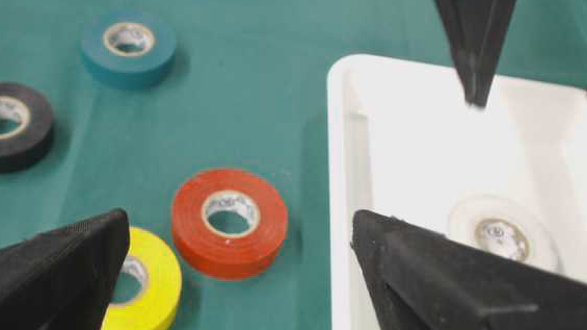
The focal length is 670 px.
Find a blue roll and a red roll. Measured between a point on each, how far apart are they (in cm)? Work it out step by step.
Blue roll: at (128, 46), depth ≈ 50.9 cm
Red roll: at (220, 254), depth ≈ 39.5 cm
Offset in the image plane ≈ 16.6 cm
Depth offset = 50.9 − 39.5 = 11.4 cm
Distance = √(offset in the image plane² + depth offset²) = √(16.6² + 11.4²) = 20.1 cm
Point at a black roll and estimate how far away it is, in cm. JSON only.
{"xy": [7, 152], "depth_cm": 41.5}
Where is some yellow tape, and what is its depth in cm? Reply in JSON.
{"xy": [135, 324], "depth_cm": 36.1}
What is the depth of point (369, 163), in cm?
47.7
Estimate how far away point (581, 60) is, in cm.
59.2
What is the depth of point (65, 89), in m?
0.48
